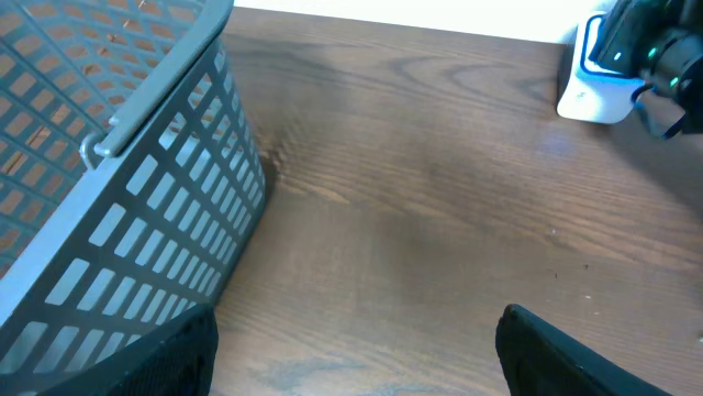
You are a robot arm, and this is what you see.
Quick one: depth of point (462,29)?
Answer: approx. 60.1 cm
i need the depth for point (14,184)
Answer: approx. 36.9 cm
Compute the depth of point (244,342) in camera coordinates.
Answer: approx. 40.3 cm
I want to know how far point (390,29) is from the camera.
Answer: approx. 61.7 cm
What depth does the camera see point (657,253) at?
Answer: approx. 41.3 cm
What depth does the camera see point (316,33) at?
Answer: approx. 62.6 cm
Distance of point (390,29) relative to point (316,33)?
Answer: approx. 12.9 cm
